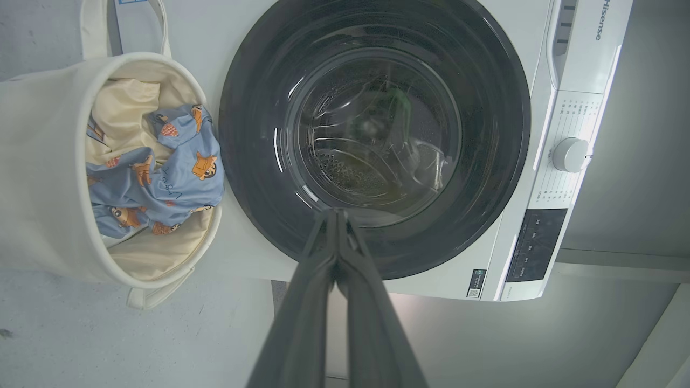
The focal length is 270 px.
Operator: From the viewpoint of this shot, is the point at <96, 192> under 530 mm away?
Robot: Yes.
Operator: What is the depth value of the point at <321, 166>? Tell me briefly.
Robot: Somewhere near 508 mm.
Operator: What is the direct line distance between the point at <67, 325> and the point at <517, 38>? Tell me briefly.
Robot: That's roughly 865 mm.
